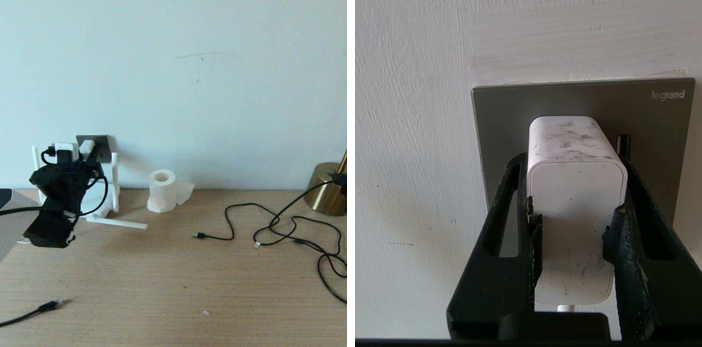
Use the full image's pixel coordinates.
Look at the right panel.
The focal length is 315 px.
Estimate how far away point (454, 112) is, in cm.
14.1
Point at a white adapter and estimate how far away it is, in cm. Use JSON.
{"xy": [576, 184], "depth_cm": 10.0}
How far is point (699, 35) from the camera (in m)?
0.12
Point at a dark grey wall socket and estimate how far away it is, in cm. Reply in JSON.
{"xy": [656, 125], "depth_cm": 13.3}
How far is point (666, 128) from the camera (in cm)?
13.4
